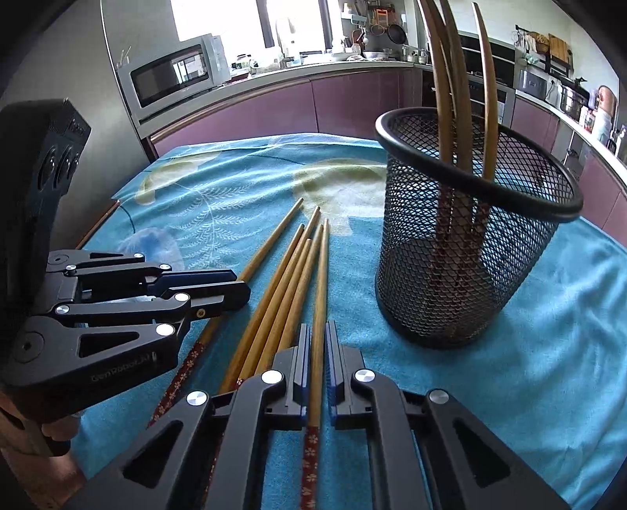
<question>Estimate the distance from the camera to pixel x=501, y=388. I need it in cm. No need to be exact. Leave out the unit.</question>
<answer>9</answer>
<question>How far from the camera would you say the point at x=450, y=288 is? I need it in cm. No need to be exact. Leave out the unit.</question>
<answer>8</answer>
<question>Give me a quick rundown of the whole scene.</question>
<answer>Several wooden chopsticks lie on a blue cloth in front of a black gripper, next to a mesh cup with more sticks standing in it. Another black gripper is visible on the left. Behind the table there's a curved counter with purple cabinets, a microwave and assorted kitchen items.</answer>
<question>Find the depth of pixel x=347, y=359. I need it in cm. No need to be exact. Leave out the unit.</question>
<answer>9</answer>
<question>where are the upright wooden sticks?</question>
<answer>Inside the black mesh cup</answer>
<question>For this photo, is pixel x=167, y=312 or pixel x=212, y=220 closer to the camera?</question>
<answer>pixel x=167, y=312</answer>
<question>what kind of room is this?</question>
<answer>A kitchen</answer>
